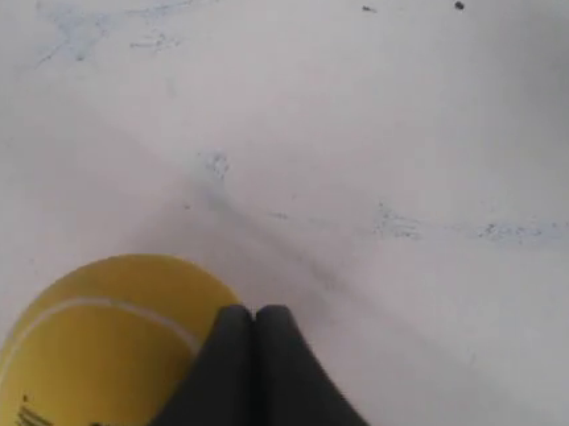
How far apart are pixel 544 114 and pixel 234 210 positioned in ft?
0.435

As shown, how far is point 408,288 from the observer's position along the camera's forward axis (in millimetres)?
207

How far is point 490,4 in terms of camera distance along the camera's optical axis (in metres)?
0.274

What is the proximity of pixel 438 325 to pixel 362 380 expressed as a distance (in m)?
0.032

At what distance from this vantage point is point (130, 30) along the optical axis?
0.704 feet

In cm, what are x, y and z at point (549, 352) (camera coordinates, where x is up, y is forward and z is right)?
(-4.3, 21.1, 8.2)

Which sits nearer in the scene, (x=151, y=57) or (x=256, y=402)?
(x=256, y=402)

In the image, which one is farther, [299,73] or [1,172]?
[299,73]

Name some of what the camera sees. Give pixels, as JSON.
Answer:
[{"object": "ball", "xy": [94, 369]}]

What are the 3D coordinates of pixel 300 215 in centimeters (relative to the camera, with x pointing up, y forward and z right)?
(-0.1, 20.7, 0.5)

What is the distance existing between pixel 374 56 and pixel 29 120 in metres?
0.125

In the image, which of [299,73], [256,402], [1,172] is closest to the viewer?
[256,402]

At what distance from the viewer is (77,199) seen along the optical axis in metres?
0.188

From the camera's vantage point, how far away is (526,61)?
0.265 meters

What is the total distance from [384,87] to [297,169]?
2.01 inches

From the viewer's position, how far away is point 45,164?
18.9 centimetres

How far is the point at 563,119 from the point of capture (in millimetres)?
258

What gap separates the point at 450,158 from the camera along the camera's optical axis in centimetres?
23.4
